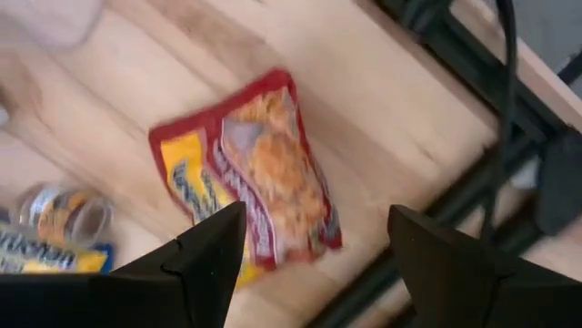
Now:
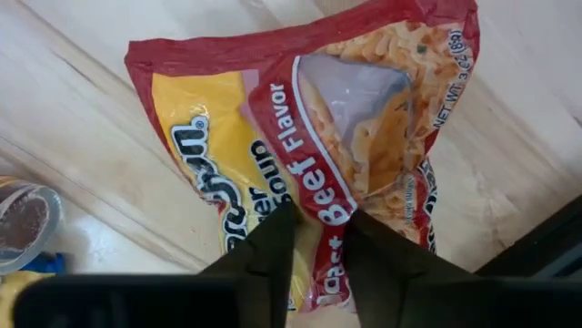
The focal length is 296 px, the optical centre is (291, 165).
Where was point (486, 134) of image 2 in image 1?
[368, 160]
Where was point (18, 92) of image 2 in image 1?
[91, 144]
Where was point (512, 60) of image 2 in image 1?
[374, 116]
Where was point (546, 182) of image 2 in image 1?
[412, 189]
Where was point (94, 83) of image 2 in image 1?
[134, 137]
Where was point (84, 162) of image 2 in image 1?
[126, 184]
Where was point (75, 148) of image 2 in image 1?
[121, 175]
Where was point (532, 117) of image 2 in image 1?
[393, 148]
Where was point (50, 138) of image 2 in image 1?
[107, 170]
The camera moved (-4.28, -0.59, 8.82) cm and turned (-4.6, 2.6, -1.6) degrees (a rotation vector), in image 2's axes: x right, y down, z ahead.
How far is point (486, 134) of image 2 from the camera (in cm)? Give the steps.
Match in image 1: (368, 160)
Lens distortion: small
Without the rotation = (368, 160) rotated by (4.6, -2.6, 1.6) degrees = (355, 138)
Disparity in x = 355 − 486 = -131 px
Pixels from centre = 355 − 291 = 64 px
Depth = (focal length × move right − pixels from centre × move ahead) / disparity = (296 × (-4.28) − 64 × 8.82) / (-131) = (-1266.88 − 564.48) / (-131) = -1831.36 / (-131) = 14.0 cm
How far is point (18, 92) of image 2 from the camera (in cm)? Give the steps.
Match in image 1: (91, 144)
Lens distortion: small
Without the rotation = (91, 144) rotated by (4.6, -2.6, 1.6) degrees = (70, 113)
Disparity in x = 70 − 18 = 52 px
Pixels from centre = 70 − 291 = -221 px
Depth = (focal length × move right − pixels from centre × move ahead) / disparity = (296 × (-4.28) − (-221) × 8.82) / 52 = (-1266.88 − (-1949.22)) / 52 = 682.34 / 52 = 13.1 cm
